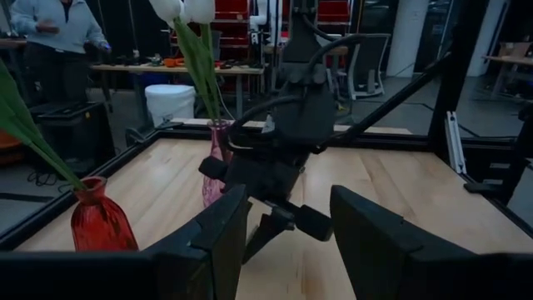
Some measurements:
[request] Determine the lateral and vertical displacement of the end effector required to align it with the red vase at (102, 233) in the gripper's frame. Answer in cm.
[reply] Move 20.8 cm to the left and 14.4 cm down.
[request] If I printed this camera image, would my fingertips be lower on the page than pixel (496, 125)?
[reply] Yes.
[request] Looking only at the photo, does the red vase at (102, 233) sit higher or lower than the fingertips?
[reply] The red vase at (102, 233) is lower in the photo.
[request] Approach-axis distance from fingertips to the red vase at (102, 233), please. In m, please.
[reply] Still 0.169 m.
